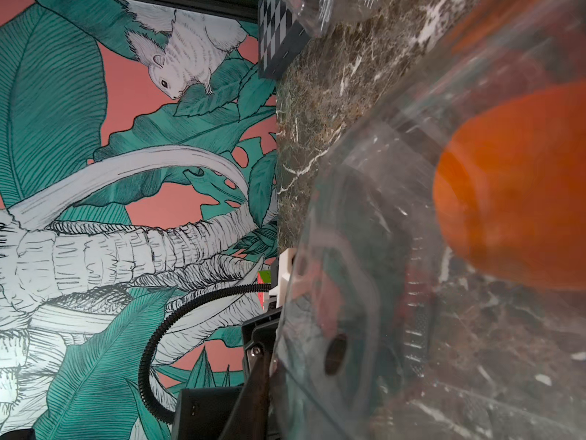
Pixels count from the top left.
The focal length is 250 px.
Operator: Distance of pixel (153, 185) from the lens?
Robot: 51.8 cm or so.
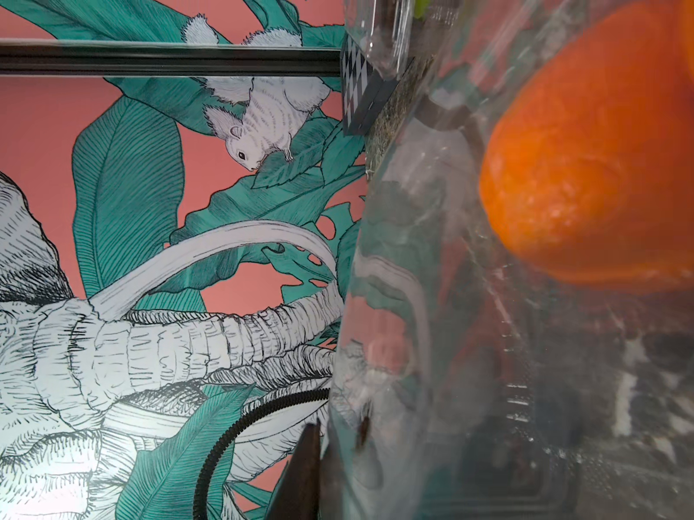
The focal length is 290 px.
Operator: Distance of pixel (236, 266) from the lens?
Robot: 54.4 cm or so.
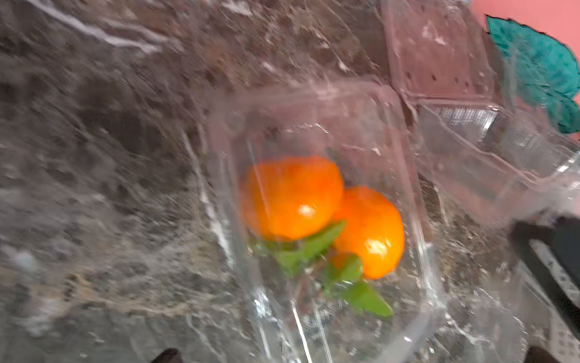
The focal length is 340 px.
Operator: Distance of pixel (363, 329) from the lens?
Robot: 27.9 cm or so.
